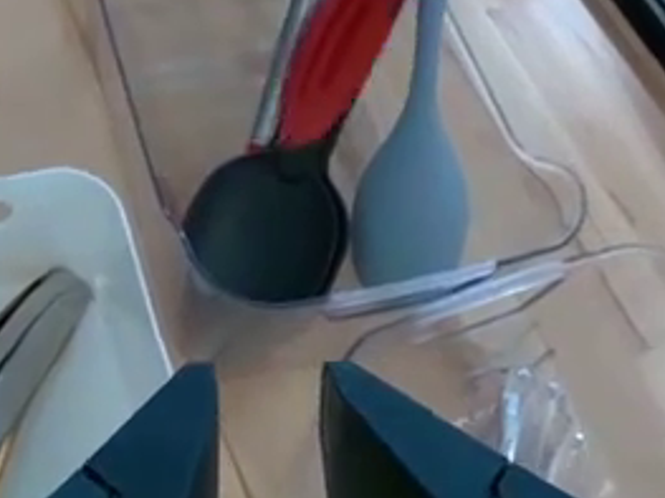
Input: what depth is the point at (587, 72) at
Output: 543 mm
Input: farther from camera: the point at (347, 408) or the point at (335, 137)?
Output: the point at (335, 137)
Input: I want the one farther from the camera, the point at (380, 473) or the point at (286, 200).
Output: the point at (286, 200)
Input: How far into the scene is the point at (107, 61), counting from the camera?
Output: 447 mm
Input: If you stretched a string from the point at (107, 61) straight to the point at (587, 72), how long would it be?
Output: 297 mm
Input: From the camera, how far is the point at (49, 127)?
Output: 416 mm
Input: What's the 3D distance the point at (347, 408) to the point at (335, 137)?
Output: 322 mm
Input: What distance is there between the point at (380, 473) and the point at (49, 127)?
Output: 376 mm
